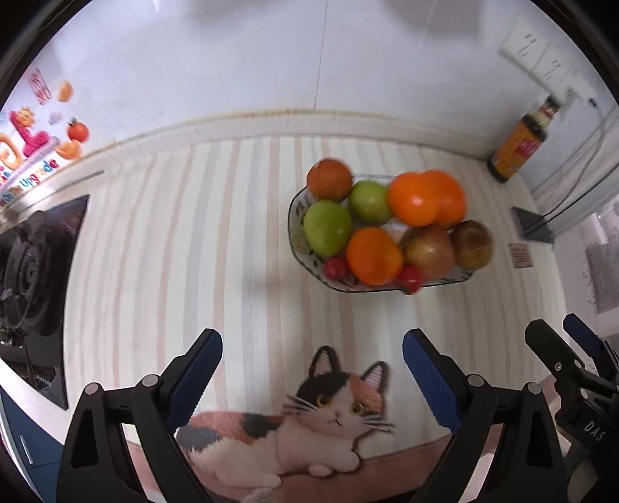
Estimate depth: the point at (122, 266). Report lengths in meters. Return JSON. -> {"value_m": 0.263}
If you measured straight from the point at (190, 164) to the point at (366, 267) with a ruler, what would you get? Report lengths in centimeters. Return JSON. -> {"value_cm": 31.8}
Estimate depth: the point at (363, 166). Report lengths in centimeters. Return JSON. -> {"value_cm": 34.7}
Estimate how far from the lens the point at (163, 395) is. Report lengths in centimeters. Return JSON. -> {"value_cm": 6.1}
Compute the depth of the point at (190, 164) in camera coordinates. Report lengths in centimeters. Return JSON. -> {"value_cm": 32.9}
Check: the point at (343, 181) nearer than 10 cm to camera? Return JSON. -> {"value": false}
